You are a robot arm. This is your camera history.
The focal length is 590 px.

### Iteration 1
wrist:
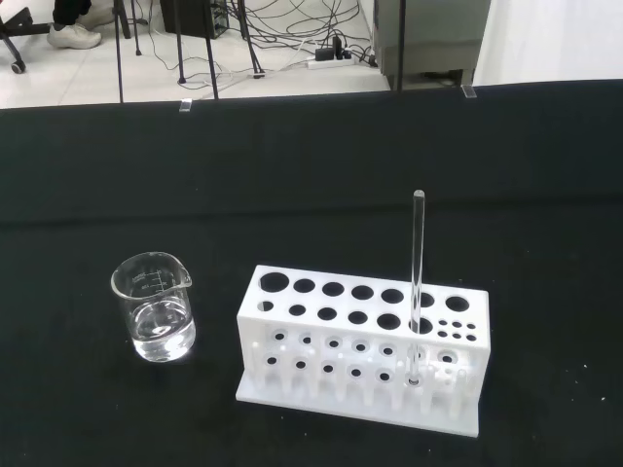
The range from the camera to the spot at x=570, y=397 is 57.7 centimeters.

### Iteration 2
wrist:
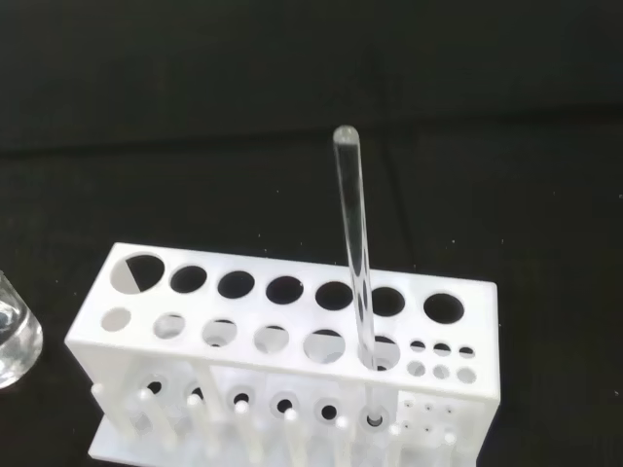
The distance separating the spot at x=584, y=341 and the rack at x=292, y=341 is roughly 21.4 centimeters.
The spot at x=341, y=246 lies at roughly 46.7 centimeters from the camera.
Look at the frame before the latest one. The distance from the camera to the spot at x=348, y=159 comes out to 90.3 centimeters.
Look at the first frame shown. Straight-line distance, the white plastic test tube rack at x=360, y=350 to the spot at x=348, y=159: 42.3 centimeters.
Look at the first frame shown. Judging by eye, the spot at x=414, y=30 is 239.0 centimeters from the camera.
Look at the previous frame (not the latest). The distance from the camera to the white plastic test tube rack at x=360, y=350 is 54.3 centimeters.
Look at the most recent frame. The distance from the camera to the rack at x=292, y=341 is 31.2 centimeters.
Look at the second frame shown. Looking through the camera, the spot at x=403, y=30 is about 66.7 centimeters away.
